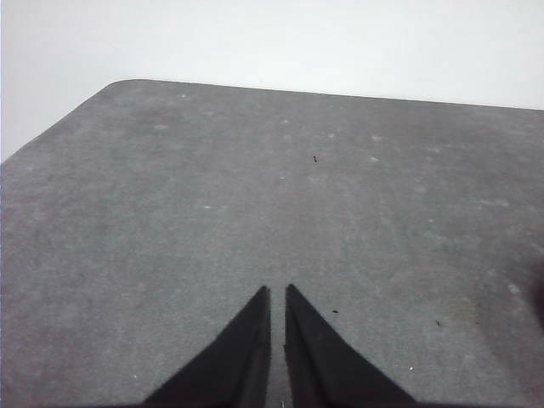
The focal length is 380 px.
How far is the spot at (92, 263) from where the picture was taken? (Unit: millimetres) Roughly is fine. 301
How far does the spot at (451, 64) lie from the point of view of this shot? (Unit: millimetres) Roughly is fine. 686
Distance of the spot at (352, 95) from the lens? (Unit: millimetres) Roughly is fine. 718
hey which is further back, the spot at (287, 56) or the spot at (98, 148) spot at (287, 56)
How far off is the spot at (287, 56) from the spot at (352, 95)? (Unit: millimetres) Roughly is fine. 140
